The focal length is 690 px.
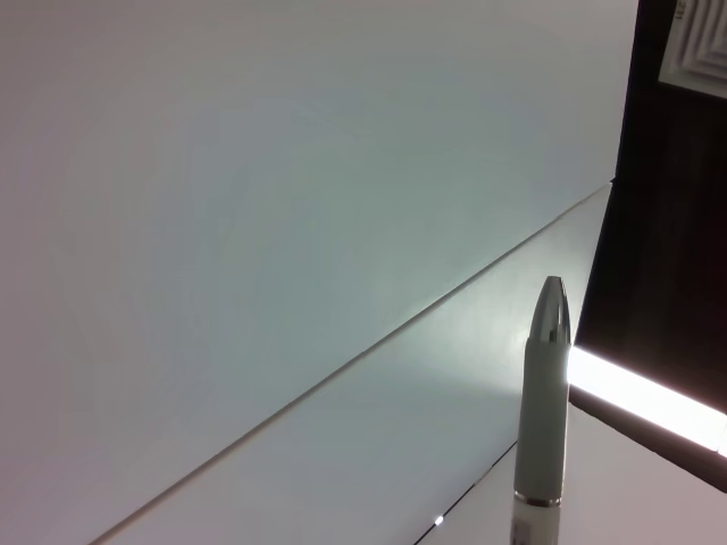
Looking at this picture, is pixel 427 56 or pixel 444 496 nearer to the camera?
pixel 427 56

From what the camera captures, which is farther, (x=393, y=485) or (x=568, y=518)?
(x=568, y=518)

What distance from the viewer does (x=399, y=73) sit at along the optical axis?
512 mm

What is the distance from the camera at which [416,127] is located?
55.4cm

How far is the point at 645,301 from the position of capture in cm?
281.3

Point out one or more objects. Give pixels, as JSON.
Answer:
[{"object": "grey-white pen", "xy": [542, 409]}]

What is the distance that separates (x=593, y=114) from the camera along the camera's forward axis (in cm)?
80.3

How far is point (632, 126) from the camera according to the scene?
2.626m

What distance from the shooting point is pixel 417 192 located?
1.946 ft

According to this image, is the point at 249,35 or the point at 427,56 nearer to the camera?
the point at 249,35

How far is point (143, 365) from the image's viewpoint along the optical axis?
446mm

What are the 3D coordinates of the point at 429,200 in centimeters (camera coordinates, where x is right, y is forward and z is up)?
(6.6, 61.2, 6.7)

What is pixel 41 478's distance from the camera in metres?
0.428

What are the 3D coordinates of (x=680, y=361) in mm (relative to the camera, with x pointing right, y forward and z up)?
(1312, 2822, -348)

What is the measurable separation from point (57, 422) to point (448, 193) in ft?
1.230

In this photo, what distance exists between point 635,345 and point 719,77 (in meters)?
1.109

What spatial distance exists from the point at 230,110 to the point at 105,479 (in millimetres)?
257

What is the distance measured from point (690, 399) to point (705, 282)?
1.485 ft
